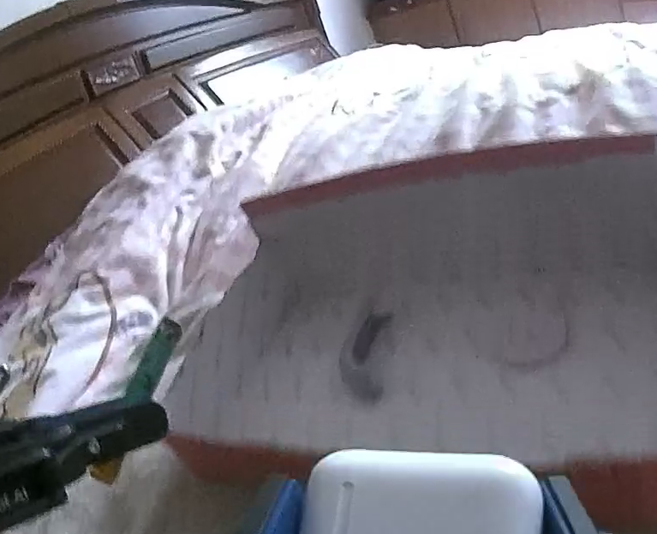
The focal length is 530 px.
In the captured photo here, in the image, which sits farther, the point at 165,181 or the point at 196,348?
the point at 165,181

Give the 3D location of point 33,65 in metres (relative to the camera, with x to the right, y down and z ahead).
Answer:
(-0.722, -0.508, 1.062)

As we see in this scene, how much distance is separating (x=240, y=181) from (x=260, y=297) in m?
0.407

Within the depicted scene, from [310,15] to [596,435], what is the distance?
2107 mm

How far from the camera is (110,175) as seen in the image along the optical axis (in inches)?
43.69

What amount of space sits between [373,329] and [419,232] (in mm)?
69

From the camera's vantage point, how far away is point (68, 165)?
1.045 metres

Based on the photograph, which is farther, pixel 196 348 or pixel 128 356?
pixel 128 356

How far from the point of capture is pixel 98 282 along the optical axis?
61.1cm

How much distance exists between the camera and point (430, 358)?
0.290m

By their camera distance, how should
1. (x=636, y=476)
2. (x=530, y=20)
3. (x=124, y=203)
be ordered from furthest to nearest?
1. (x=530, y=20)
2. (x=124, y=203)
3. (x=636, y=476)

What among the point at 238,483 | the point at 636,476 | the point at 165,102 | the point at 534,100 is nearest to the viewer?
the point at 636,476

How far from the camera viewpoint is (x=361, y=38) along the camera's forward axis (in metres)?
2.298

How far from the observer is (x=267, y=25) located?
5.780 ft

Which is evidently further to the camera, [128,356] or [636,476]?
[128,356]

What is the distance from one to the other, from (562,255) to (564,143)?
0.075m

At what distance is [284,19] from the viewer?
6.069 feet

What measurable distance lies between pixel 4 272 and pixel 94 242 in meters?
0.346

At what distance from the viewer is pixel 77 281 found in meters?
0.617

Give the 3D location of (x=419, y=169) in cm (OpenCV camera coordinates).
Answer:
(5.1, -5.7, 29.6)

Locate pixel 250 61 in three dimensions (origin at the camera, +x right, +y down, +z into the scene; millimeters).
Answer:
(-267, -669, 1604)

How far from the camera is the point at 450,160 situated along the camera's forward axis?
0.284 metres

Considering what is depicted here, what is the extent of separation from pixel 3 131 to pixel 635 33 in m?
1.419
